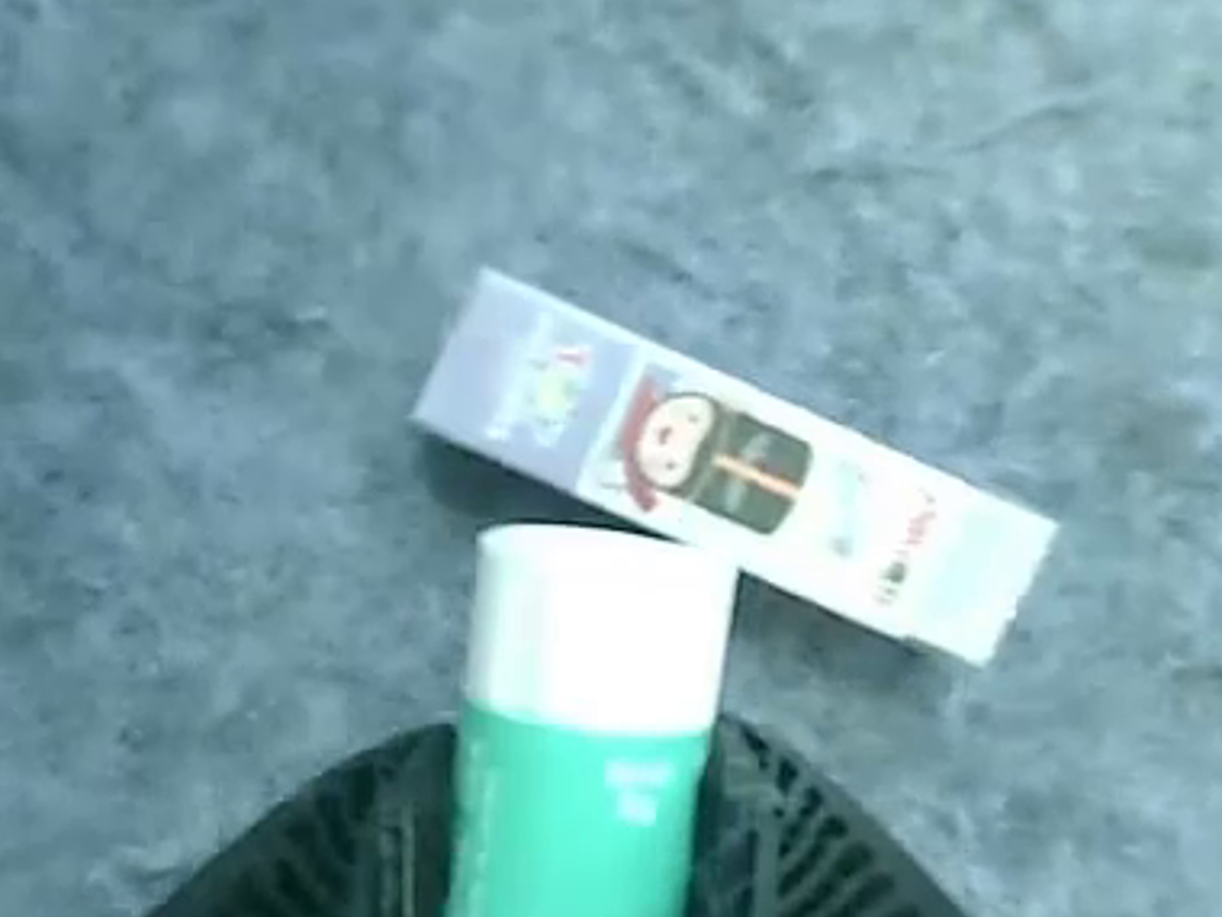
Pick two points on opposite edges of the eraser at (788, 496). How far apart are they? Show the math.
Actual size ~ 5.9 cm
Edges: (445, 343), (1021, 600)
Size in the image = sqrt((1021 - 445)**2 + (600 - 343)**2) = 631 px
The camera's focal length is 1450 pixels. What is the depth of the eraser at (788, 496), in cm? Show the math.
Depth = focal length * actual size / size in the image = 1450 * 5.9 / 631 = 13.6 cm
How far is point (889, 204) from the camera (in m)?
0.148
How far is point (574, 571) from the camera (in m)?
0.109
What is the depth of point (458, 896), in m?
0.113
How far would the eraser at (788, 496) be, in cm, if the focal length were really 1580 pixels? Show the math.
Depth = focal length * actual size / size in the image = 1580 * 5.9 / 631 = 14.8 cm
